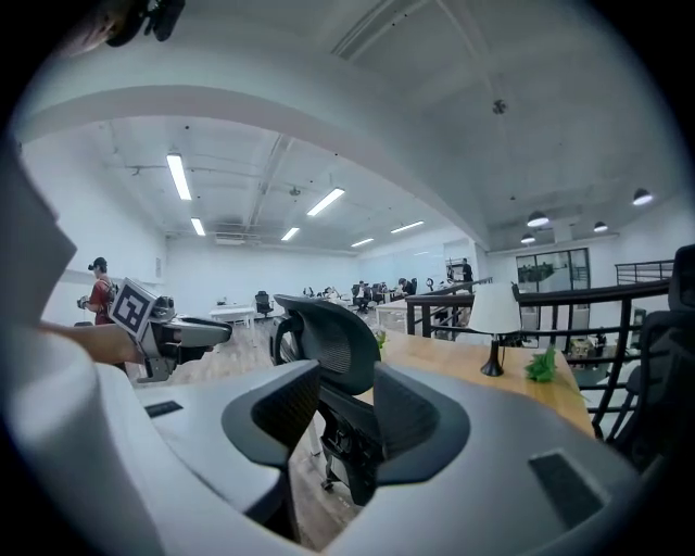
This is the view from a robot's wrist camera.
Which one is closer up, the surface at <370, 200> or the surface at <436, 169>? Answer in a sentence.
The closer one is the surface at <436, 169>.
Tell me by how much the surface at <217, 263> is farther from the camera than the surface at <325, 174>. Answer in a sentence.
The surface at <217, 263> sits 1.18 meters further back.
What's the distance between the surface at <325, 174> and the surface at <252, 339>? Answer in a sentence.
That's roughly 3.76 meters.
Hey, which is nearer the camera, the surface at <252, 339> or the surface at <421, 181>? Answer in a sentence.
That's the surface at <421, 181>.
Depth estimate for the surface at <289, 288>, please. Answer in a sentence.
The camera is 5.40 meters from the surface at <289, 288>.
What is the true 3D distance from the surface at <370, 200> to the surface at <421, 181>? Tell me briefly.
approx 2.91 meters
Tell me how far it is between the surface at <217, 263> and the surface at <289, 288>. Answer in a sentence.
That's roughly 2.43 meters.
